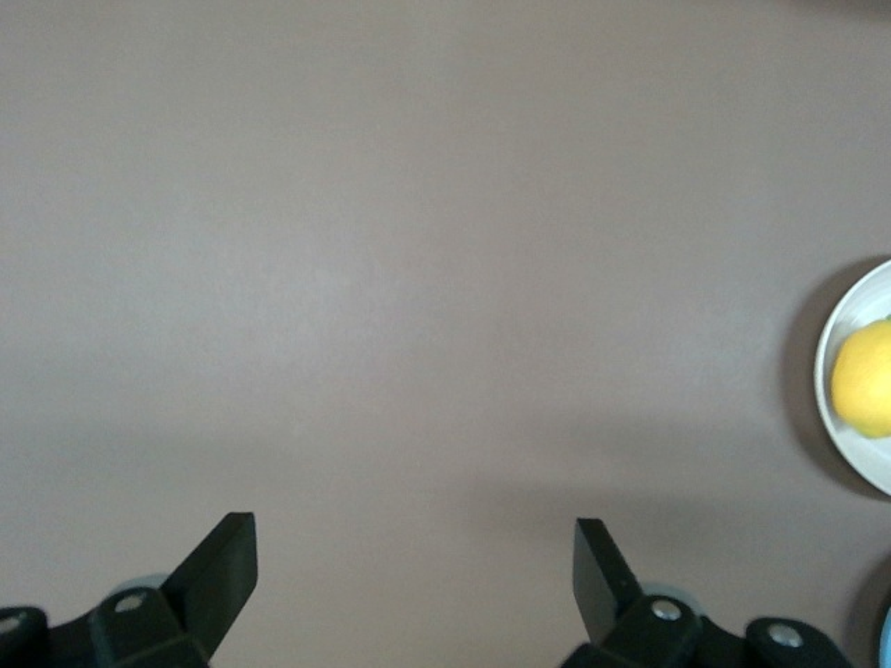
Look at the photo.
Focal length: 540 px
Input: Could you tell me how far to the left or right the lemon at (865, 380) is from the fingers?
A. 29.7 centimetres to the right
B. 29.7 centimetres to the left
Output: A. 29.7 centimetres to the right
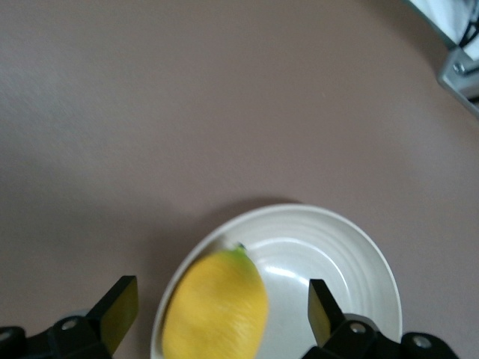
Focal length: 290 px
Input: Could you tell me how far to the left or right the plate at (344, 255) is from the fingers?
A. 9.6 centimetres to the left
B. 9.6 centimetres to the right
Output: B. 9.6 centimetres to the right
